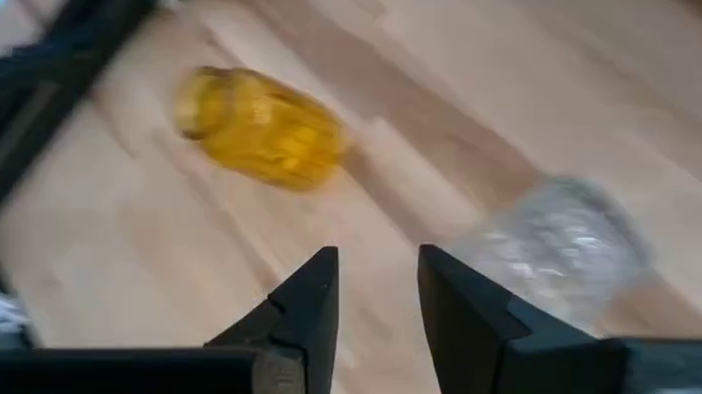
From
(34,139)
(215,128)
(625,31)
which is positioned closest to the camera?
(215,128)

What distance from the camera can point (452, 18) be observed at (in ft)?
0.868

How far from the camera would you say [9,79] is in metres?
0.308

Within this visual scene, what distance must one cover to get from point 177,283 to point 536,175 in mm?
271

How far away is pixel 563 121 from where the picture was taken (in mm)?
240

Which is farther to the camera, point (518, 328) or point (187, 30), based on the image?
point (187, 30)

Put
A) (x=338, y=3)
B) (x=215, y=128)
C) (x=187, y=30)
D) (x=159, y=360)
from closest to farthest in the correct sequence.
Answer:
(x=159, y=360), (x=215, y=128), (x=338, y=3), (x=187, y=30)

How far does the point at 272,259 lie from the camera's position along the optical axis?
29.3cm

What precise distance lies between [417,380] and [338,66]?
216mm

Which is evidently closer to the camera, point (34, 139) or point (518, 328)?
point (518, 328)

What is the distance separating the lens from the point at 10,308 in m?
0.371

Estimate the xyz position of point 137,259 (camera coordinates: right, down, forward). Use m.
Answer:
(-0.179, 0.052, 0.333)

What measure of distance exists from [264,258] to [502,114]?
0.188m

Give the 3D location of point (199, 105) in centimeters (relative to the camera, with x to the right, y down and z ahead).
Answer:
(-7.2, -4.4, 19.1)

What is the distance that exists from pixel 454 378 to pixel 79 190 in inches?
15.31

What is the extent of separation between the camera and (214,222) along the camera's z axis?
311 millimetres

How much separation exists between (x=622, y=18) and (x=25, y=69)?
0.423 meters

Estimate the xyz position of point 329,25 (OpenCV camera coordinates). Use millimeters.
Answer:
(-16, -125, 292)

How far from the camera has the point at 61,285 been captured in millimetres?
357

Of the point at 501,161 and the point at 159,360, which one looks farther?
the point at 501,161

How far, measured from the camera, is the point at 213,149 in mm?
195

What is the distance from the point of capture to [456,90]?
0.855ft

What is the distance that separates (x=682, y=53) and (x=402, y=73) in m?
0.155
